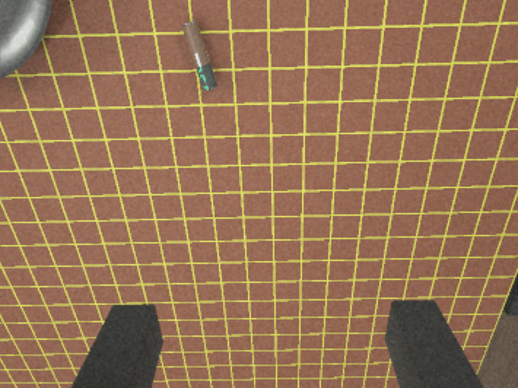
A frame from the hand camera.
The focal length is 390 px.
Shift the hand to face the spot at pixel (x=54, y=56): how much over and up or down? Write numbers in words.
Left six inches; up one inch.
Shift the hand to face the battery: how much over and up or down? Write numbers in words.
Left two inches; up one inch.
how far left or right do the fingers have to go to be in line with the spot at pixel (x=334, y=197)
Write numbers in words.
Right two inches.
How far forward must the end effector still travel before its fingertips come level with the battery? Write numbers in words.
Eight inches.
